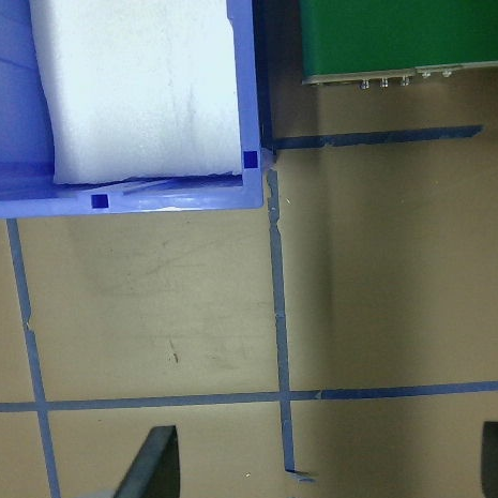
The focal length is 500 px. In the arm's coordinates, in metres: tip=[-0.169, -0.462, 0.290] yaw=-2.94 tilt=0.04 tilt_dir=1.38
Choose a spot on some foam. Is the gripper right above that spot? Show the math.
Foam: pixel (138, 72)
Spot straight below the gripper: (308, 271)
Gap right in the picture ≈ -0.132 m
Gap up in the picture ≈ 0.171 m
Picture right, in the arm's axes = (cos(yaw), sin(yaw)) = (cos(-2.94), sin(-2.94)) = (-0.980, -0.200)
Picture up, in the arm's axes = (-sin(yaw), cos(yaw)) = (0.200, -0.980)
Move = gap right × picture right + gap up × picture up = -0.132 × (-0.980, -0.200) + 0.171 × (0.200, -0.980) = (0.164, -0.141) m
Target = tip + move = (-0.169, -0.462) + (0.164, -0.141) = (-0.005, -0.603) m
Length of the move = √(0.164² + (-0.141)²) = 0.216 m
Lined up (within 0.02 m)? 0.216 ≥ 0.02, so no
